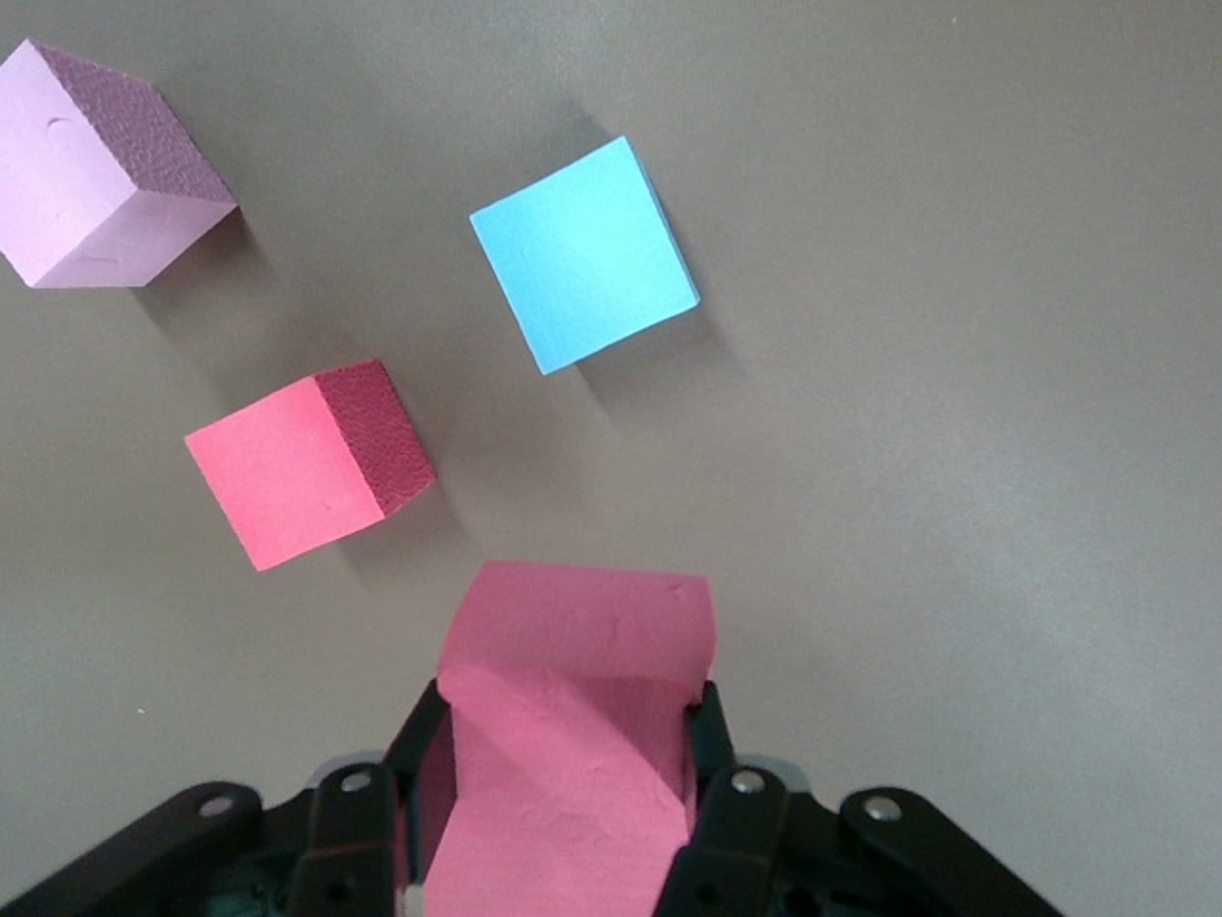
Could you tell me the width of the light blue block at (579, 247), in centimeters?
I'd say 6cm.
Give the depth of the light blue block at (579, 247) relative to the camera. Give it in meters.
Roughly 0.25m from the viewpoint.
